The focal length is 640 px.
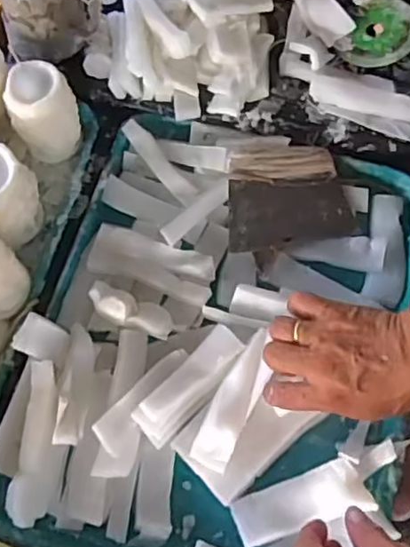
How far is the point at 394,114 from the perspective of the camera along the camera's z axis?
0.674 m

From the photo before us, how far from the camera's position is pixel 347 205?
67.5 centimetres

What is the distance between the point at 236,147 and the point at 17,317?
0.907 feet

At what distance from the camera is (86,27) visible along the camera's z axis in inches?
26.26

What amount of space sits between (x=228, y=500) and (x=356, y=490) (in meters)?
0.106

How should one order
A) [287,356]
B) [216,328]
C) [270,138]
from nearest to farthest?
1. [287,356]
2. [216,328]
3. [270,138]

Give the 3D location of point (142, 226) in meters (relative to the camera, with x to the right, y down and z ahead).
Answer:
(-0.065, -0.050, 0.661)

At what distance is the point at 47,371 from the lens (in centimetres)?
58.6

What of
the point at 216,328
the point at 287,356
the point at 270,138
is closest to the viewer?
the point at 287,356

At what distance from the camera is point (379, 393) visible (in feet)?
1.681

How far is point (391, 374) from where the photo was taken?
1.665 ft

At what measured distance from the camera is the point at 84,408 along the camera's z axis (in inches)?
22.85

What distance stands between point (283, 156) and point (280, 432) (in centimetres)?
27.0

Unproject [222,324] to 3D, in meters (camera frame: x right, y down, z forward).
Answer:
(0.016, 0.046, 0.617)

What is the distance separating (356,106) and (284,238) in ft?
0.548

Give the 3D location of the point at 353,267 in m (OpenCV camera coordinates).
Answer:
(0.151, -0.008, 0.658)

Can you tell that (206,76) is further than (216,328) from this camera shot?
Yes

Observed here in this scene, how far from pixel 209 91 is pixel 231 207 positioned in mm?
133

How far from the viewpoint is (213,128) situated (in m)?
0.689

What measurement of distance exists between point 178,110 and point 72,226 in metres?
0.169

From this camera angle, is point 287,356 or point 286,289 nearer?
point 287,356

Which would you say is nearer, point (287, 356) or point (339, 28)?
point (287, 356)

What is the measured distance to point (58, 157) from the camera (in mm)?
691
